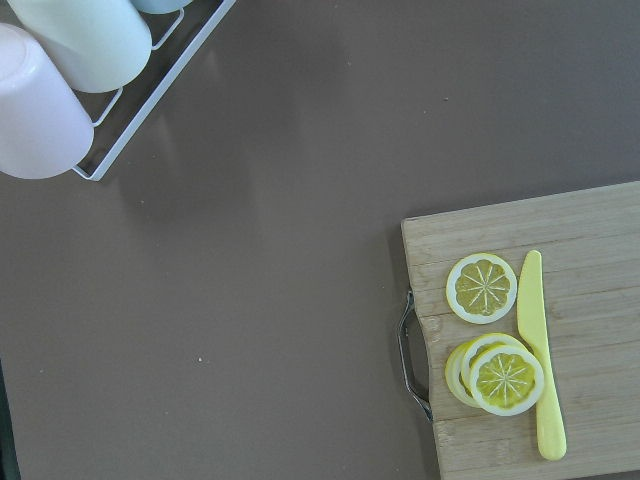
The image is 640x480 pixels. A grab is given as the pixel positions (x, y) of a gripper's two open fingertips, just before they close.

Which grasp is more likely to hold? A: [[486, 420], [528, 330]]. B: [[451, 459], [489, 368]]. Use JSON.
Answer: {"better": "A", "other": "finger_hits_object"}

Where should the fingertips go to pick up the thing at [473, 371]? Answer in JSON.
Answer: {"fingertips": [[481, 414], [512, 328]]}

